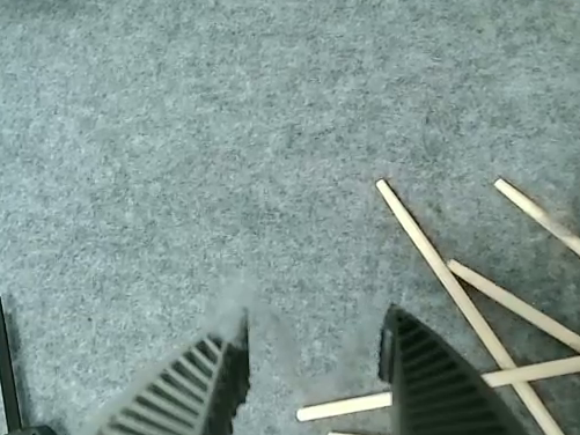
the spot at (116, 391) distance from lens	10 inches.
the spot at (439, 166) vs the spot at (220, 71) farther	The spot at (220, 71).
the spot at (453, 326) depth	9 inches.
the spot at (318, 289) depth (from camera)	10 inches.
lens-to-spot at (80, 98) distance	12 inches.
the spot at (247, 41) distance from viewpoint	12 inches.
